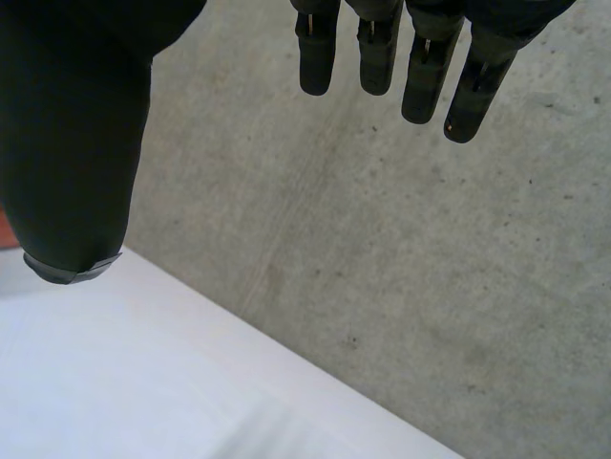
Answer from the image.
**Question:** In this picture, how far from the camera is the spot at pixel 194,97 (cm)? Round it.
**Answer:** around 77 cm

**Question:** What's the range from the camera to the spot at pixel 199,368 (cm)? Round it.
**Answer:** around 49 cm

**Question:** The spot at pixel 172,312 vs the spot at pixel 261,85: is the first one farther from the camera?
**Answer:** no

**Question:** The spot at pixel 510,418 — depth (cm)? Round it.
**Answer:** around 59 cm

